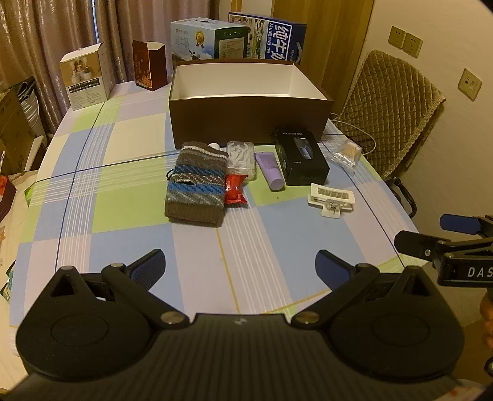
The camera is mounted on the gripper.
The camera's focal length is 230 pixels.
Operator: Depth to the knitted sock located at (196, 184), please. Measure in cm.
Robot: approx. 36.3 centimetres
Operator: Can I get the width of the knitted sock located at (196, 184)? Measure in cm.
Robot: approx. 9.0 centimetres
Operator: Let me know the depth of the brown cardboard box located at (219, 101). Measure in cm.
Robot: approx. 40.4 centimetres
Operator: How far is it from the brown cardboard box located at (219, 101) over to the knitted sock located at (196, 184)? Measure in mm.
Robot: approx. 167 millimetres
